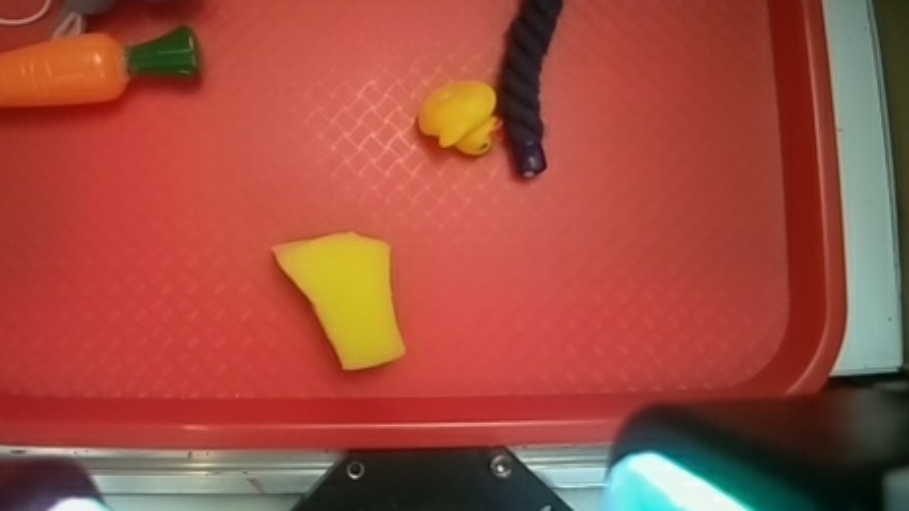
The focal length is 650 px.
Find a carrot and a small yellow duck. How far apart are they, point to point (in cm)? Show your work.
Carrot: at (56, 69), depth ≈ 27.2 cm
Small yellow duck: at (457, 116), depth ≈ 27.9 cm
Gap in the image plane ≈ 17.2 cm
Depth gap = 27.9 - 27.2 = 0.7 cm
Straight-line distance = sqrt(gap in the image plane^2 + depth gap^2) = sqrt(17.2^2 + 0.7^2) = 17.2 cm
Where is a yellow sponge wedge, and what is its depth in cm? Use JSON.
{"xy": [343, 299], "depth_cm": 27.2}
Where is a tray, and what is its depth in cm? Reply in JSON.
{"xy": [363, 392], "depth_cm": 28.1}
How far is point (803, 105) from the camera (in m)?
0.284
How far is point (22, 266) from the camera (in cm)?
28.6
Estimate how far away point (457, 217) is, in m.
0.289
